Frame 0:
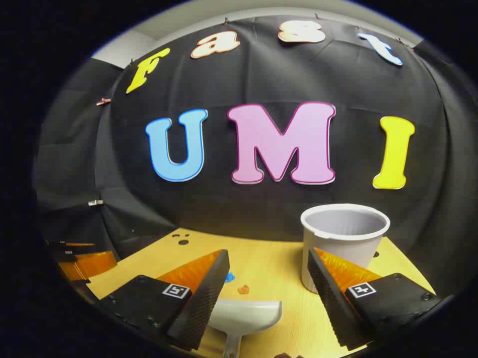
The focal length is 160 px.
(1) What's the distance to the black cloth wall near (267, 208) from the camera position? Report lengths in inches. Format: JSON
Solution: {"answer_in": 22.6}
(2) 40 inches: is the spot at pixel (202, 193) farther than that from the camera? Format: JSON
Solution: {"answer": false}
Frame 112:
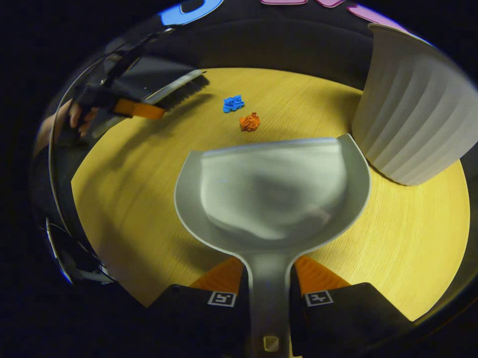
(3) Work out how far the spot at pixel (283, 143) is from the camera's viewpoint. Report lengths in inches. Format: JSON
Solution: {"answer_in": 6.6}
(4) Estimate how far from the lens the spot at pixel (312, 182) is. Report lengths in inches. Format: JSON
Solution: {"answer_in": 6.0}
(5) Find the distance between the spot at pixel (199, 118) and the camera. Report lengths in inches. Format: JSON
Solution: {"answer_in": 12.0}
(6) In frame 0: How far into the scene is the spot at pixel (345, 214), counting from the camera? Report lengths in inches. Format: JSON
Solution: {"answer_in": 13.8}
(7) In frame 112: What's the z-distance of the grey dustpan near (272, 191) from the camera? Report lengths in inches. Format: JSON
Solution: {"answer_in": 6.4}
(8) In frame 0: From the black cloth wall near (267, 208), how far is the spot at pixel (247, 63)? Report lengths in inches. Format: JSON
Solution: {"answer_in": 24.9}
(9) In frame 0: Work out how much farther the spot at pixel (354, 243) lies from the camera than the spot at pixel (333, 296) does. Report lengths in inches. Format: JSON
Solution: {"answer_in": 5.7}
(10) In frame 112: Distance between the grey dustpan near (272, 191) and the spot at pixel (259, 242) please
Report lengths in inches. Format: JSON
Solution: {"answer_in": 2.4}
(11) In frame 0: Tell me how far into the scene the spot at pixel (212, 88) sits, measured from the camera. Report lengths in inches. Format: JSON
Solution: {"answer_in": 20.1}
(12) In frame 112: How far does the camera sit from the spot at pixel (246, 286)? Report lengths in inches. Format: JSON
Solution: {"answer_in": 3.2}
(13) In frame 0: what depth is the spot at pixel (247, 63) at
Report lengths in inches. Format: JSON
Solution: {"answer_in": 17.3}
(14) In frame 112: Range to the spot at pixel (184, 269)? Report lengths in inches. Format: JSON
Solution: {"answer_in": 6.4}
